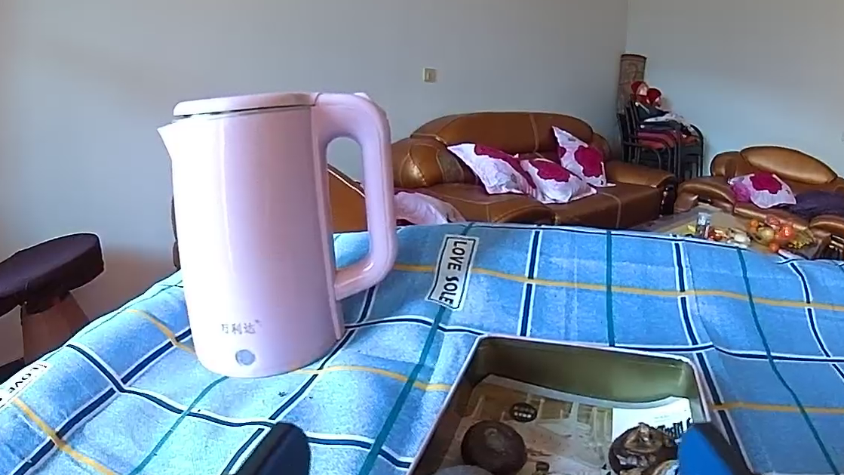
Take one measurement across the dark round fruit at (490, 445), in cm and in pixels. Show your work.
Physical size ≈ 3.7 cm
Edges: (466, 433), (525, 462)
Size in the image = √((525 - 466)² + (462 - 433)²) = 66 px
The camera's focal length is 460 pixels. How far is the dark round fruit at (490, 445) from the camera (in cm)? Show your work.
Distance from the camera = focal length · physical size / size in the image = 460 · 3.7 / 66 = 25.8 cm
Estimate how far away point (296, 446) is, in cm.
9.7
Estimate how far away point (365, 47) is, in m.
2.219
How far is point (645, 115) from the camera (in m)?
3.743
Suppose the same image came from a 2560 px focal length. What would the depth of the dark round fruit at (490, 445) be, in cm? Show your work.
Distance from the camera = focal length · physical size / size in the image = 2560 · 3.7 / 66 = 143.5 cm
